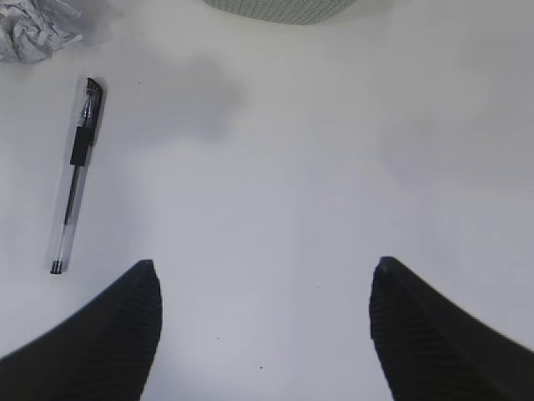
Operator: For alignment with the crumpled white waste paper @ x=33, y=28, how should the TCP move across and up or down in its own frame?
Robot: 0.155 meters to the left / 0.053 meters up.
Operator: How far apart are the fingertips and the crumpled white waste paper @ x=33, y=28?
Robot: 0.265 meters.
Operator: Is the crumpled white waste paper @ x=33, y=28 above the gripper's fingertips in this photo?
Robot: Yes.
